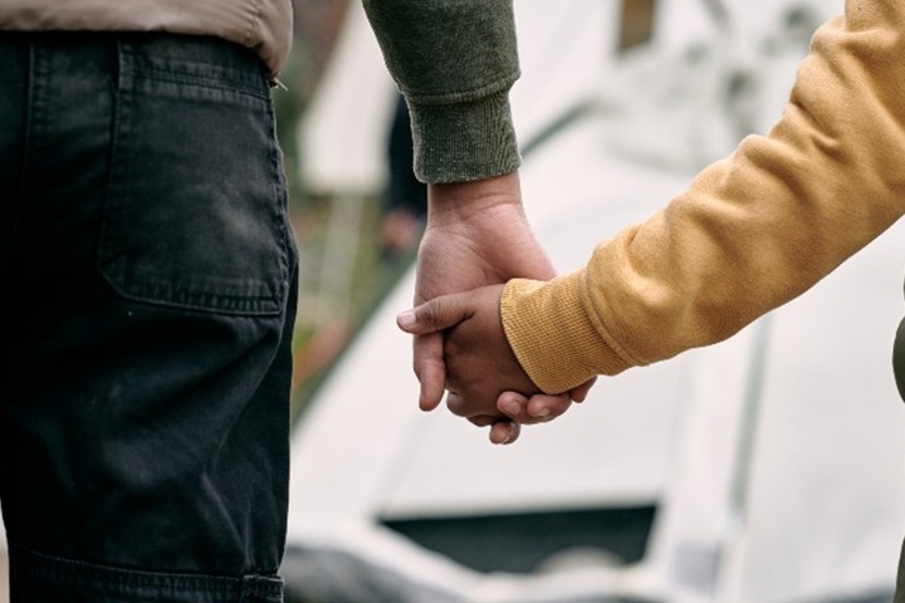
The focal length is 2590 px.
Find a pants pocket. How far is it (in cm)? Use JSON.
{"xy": [195, 182], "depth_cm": 141.5}
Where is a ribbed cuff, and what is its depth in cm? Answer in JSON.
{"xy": [556, 333], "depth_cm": 166.7}
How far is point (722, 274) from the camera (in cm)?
156.4
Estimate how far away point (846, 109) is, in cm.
151.6
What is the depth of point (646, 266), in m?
1.590
